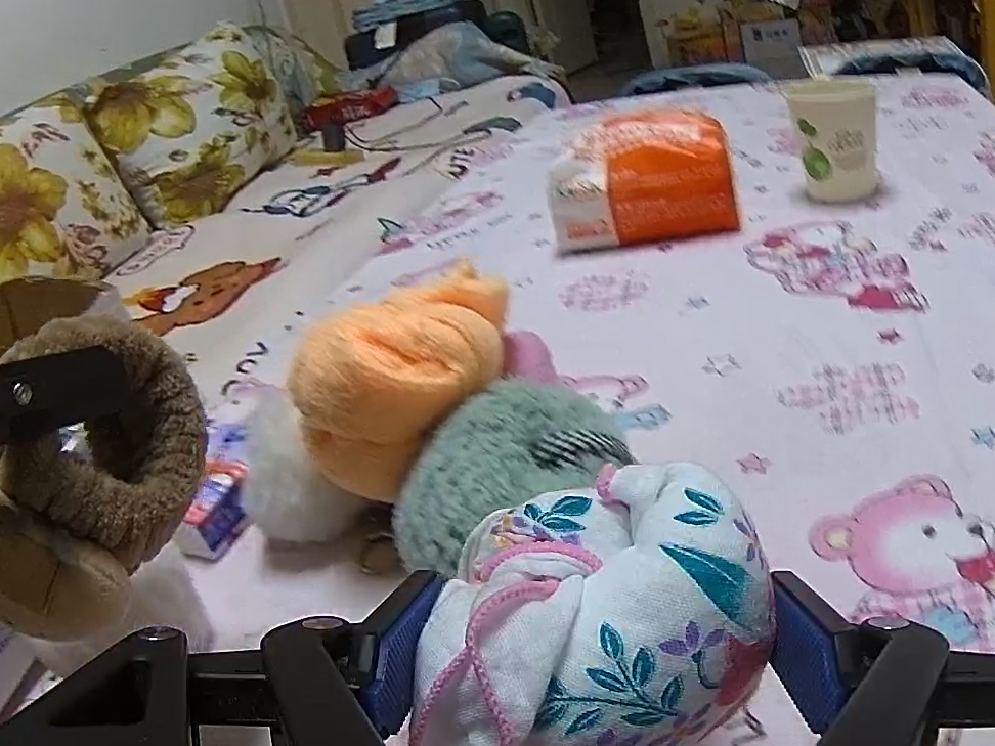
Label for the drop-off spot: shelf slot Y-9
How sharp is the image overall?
Somewhat soft and grainy
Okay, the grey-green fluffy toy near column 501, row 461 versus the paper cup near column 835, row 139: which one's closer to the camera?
the grey-green fluffy toy
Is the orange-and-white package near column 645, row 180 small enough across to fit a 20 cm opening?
yep
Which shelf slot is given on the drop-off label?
The label gives shelf slot Y-9.
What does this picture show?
A gripper holds a bundled embroidered cloth over a table with a patterned cover, with soft fuzzy items, a package and a cup nearby, and a sofa with floral cushions to the left.
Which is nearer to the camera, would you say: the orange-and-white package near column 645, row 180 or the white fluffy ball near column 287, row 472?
the white fluffy ball
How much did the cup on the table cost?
The photo can't show what the cup cost, so I can't tell.
